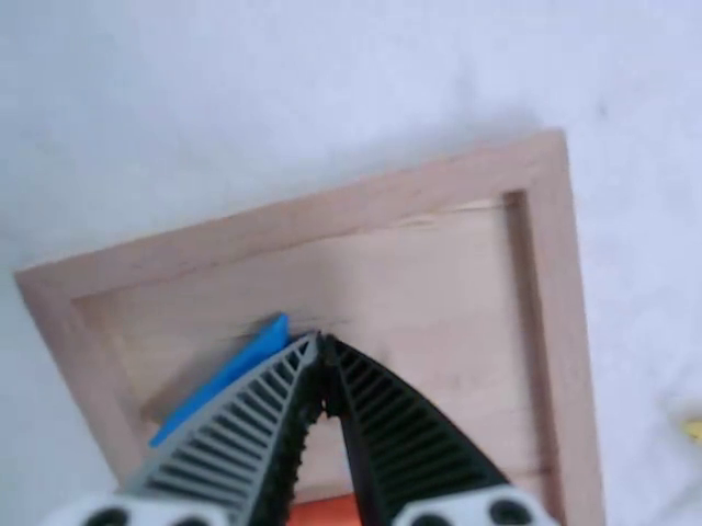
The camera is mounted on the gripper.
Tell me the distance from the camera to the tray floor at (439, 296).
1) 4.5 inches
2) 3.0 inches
1
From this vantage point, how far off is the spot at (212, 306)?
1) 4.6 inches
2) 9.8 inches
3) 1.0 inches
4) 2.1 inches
1
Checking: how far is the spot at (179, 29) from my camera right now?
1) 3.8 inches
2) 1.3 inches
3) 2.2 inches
1
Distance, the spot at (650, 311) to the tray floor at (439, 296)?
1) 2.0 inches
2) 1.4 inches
1
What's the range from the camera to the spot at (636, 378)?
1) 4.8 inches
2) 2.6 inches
1
